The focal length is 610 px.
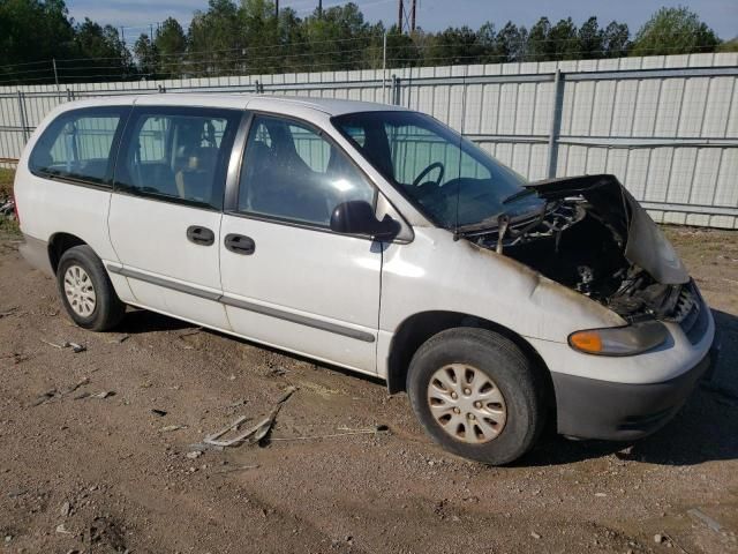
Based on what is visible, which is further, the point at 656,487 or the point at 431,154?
the point at 431,154

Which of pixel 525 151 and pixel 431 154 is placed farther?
pixel 525 151

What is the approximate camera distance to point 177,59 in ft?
114

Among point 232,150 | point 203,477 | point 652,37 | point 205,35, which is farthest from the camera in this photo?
point 205,35

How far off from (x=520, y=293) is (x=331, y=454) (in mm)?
1344

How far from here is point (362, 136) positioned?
11.9 ft

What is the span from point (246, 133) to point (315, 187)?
2.11ft

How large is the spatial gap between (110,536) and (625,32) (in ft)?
113

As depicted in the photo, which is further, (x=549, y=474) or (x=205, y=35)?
(x=205, y=35)

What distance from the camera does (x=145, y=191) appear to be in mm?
4277

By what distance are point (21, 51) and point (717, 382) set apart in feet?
145

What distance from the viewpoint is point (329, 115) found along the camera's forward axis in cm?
366

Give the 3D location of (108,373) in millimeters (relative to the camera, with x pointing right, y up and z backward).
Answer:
(-1833, -679, -4289)

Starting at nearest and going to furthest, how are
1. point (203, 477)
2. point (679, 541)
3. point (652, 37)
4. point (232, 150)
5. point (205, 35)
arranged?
point (679, 541) → point (203, 477) → point (232, 150) → point (652, 37) → point (205, 35)

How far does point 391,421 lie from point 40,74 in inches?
1406

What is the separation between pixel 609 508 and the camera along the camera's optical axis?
2.87 meters

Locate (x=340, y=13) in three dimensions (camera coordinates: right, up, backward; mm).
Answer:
(-2091, 19503, -45031)

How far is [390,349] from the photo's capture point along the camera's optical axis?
335 centimetres

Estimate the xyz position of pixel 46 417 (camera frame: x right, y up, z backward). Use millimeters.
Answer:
(-1950, -848, -3682)

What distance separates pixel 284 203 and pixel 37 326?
2913 mm

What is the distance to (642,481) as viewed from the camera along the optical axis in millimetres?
3068

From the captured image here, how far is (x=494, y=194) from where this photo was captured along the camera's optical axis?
12.6ft

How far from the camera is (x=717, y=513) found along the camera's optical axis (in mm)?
2809
